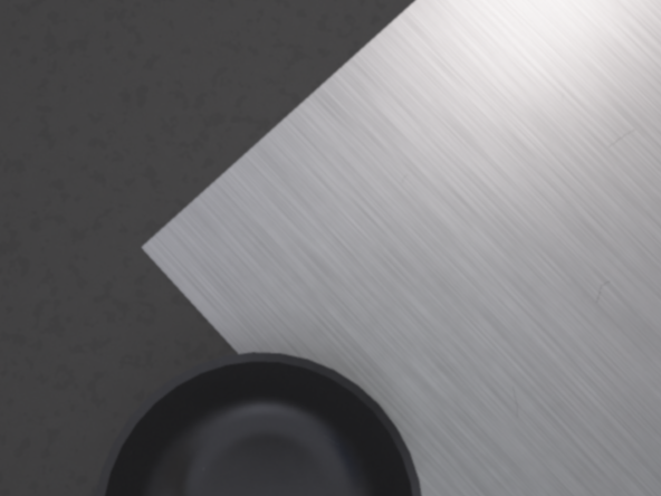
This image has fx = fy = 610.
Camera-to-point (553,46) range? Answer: Its depth is about 250 millimetres.
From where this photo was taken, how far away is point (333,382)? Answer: About 204 millimetres from the camera.
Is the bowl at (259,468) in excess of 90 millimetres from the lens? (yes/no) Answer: Yes
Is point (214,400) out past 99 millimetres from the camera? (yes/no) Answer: Yes
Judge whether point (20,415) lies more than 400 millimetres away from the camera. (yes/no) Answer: No
